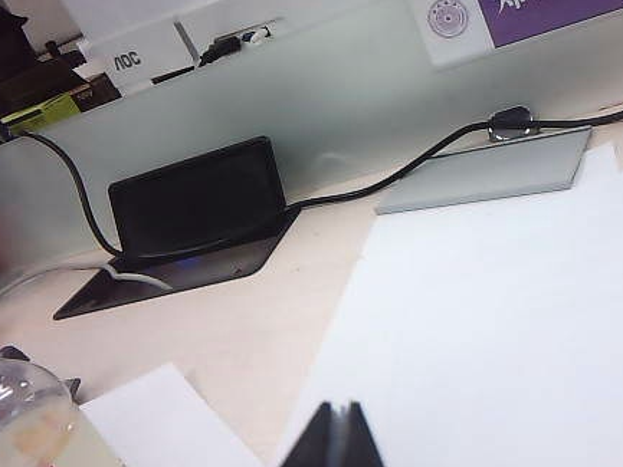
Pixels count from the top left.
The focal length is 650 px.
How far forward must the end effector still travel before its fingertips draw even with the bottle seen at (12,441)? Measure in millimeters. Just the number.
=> 89
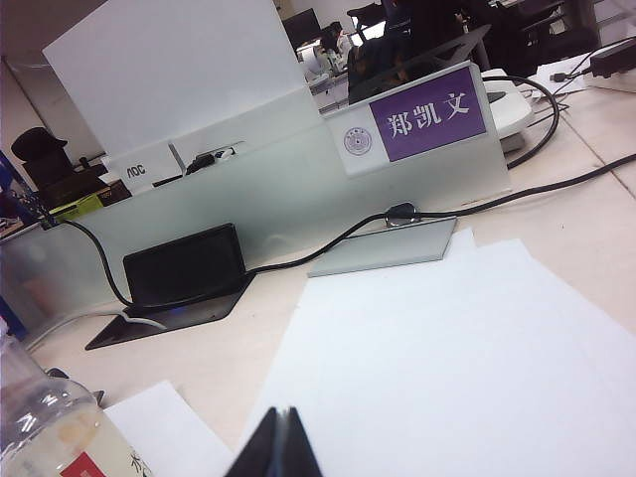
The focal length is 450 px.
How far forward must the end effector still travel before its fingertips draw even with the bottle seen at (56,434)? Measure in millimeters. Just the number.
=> 89
